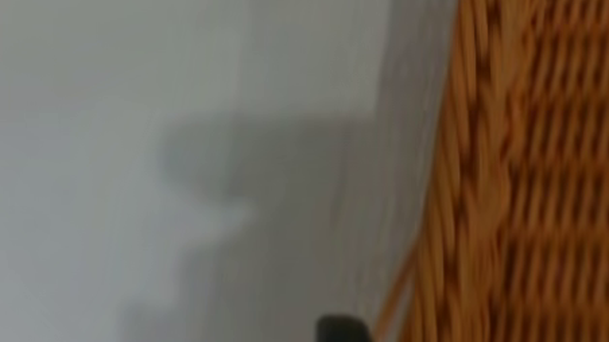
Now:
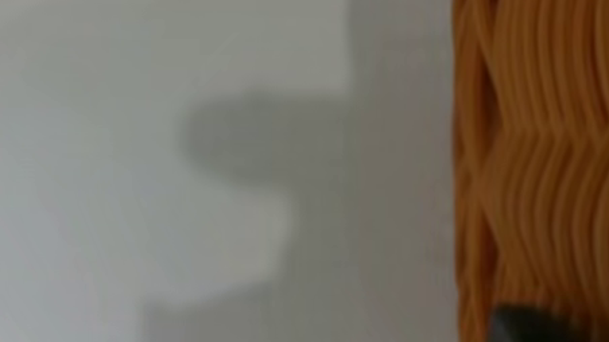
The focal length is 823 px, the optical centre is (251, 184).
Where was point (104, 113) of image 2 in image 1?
out of view
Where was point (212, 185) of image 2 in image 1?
[106, 44]
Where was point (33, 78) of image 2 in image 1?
out of view
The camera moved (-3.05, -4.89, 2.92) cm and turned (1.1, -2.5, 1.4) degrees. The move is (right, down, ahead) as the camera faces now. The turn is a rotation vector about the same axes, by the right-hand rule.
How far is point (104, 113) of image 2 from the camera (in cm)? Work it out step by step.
Match in image 1: out of view, so can't triangulate
Estimated depth ≈ 31.2 cm
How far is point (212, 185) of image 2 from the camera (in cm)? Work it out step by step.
Match in image 1: (106, 44)
Lens distortion: small
Without the rotation = (106, 44) rotated by (-1.1, 2.5, -1.4) degrees = (140, 64)
Shift in y = 64 - 185 = -121 px
Pixels from centre = 64 - 184 = -120 px
Depth = (focal length × move down - pixels from centre × move ahead) / shift = (823 × (-4.89) - (-120) × 2.92) / (-121) = (-4024.47 - (-350.4)) / (-121) = -3674.07 / (-121) = 30.4 cm
